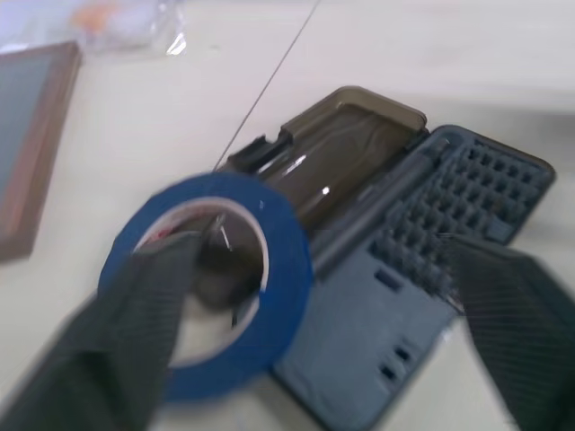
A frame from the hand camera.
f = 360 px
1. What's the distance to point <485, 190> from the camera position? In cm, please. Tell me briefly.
20.4 cm from the camera.
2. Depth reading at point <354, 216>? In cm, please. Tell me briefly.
About 19.6 cm.
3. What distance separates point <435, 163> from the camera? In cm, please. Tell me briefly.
Roughly 21.9 cm.
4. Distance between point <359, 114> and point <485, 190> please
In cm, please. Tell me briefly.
Close to 11.2 cm.
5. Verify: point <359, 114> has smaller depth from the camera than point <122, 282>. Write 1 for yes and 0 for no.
0
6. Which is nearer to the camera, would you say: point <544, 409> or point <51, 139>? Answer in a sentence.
Point <544, 409> is the nearer one.
